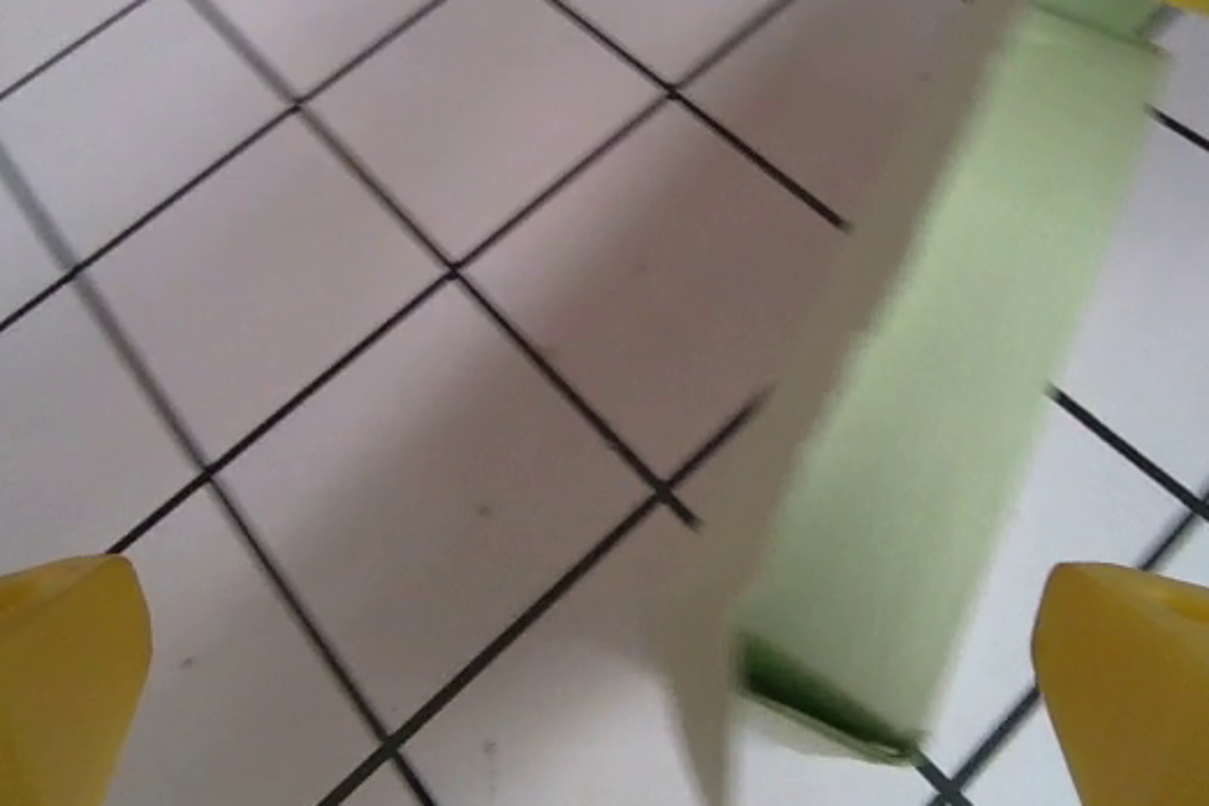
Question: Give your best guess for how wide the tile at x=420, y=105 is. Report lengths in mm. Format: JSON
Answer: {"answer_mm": 93}

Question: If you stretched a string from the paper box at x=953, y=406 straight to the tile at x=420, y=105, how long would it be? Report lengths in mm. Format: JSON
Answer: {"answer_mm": 232}

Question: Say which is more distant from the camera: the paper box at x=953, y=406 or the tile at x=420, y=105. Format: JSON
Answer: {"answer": "tile"}

